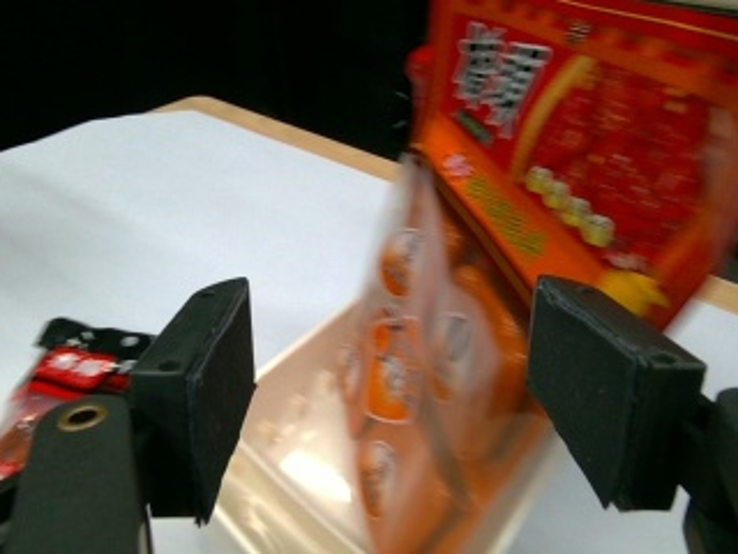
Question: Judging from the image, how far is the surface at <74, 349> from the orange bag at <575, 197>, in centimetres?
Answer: about 32.3 centimetres

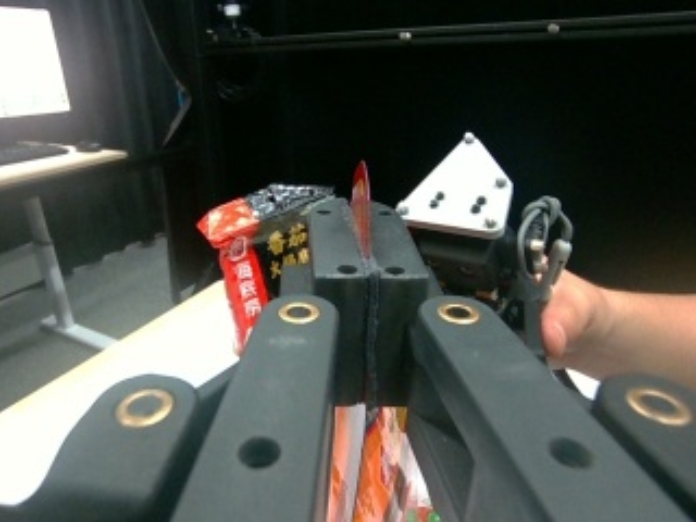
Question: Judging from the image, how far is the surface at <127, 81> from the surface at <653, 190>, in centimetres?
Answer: about 235.7 centimetres

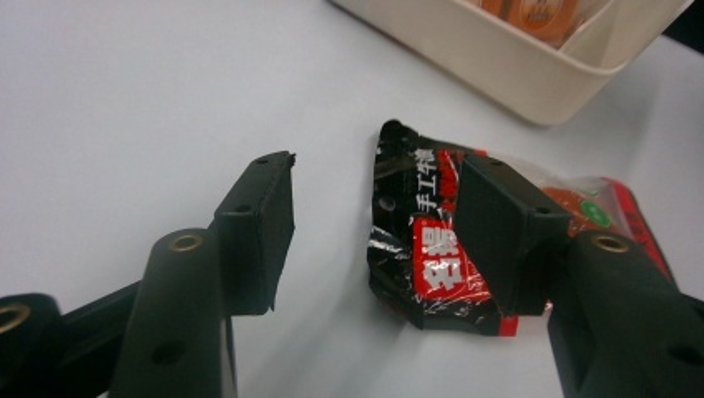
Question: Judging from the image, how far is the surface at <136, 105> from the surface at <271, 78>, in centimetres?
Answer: about 7.7 centimetres

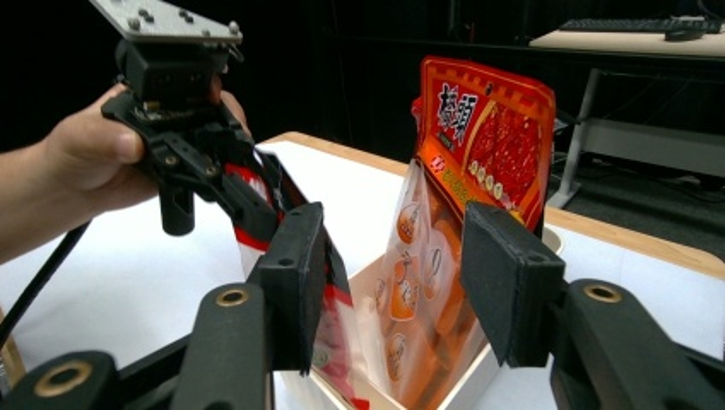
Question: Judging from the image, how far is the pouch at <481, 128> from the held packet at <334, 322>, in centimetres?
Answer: about 14.2 centimetres

